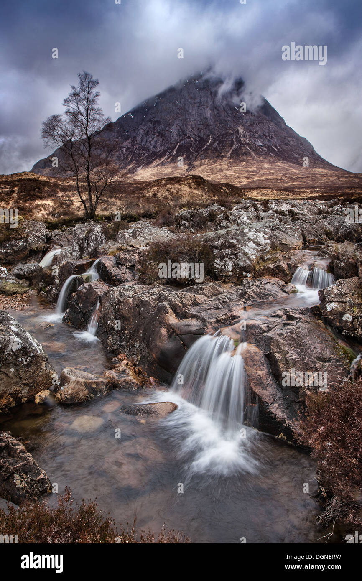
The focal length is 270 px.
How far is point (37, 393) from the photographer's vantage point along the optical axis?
7465mm

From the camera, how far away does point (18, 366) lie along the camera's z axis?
7195 millimetres

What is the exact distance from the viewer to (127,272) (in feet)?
45.5

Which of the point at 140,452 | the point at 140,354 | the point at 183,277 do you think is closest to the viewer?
the point at 140,452

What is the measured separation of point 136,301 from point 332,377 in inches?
265

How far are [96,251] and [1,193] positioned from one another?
2750 cm

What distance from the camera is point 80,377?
7.82m

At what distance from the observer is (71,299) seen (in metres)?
13.3

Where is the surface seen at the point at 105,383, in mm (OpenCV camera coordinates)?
(-2163, 2678, 7828)

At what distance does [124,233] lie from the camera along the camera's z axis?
1747 centimetres

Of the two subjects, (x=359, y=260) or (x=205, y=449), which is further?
(x=359, y=260)

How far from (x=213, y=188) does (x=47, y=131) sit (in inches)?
1038

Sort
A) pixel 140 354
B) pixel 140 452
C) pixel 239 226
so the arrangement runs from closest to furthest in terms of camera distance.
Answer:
pixel 140 452 → pixel 140 354 → pixel 239 226

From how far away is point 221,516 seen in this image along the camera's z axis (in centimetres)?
449

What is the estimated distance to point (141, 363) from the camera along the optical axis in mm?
9172

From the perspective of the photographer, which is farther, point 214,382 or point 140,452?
point 214,382

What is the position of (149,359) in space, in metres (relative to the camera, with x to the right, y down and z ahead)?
(-1.03, 2.27, 9.01)

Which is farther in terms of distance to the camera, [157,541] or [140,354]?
[140,354]

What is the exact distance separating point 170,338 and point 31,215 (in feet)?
97.2

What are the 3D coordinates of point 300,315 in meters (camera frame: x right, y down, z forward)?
(3.21, 0.68, 7.34)

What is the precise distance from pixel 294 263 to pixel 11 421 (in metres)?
11.4

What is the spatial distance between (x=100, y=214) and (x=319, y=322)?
2748 centimetres

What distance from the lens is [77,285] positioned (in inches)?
564
